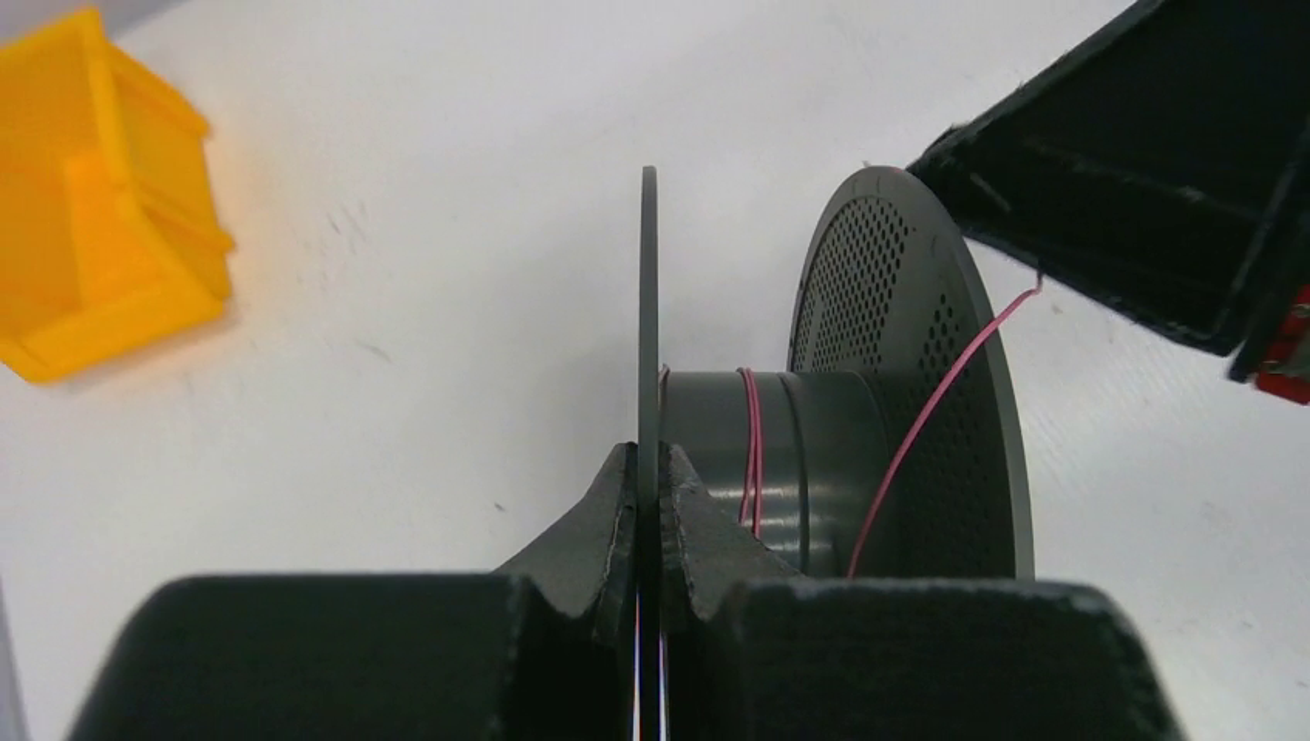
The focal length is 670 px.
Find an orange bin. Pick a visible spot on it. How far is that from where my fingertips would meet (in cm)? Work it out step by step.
Where the fingertips would meet: pixel (657, 460), depth ≈ 14.9 cm
Orange bin: pixel (116, 246), depth ≈ 42.4 cm
Ahead = object depth - fingertip depth = 42.4 - 14.9 = 27.5 cm
Right of the fingertips ≈ -34.9 cm
Down from the fingertips ≈ -10.3 cm
Straight-line distance = √(ahead² + right² + down²) = √(27.5² + (-34.9)² + (-10.3)²) = 45.6 cm
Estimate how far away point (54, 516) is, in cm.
39.2
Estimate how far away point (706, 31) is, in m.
0.401
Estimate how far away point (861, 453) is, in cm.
17.0
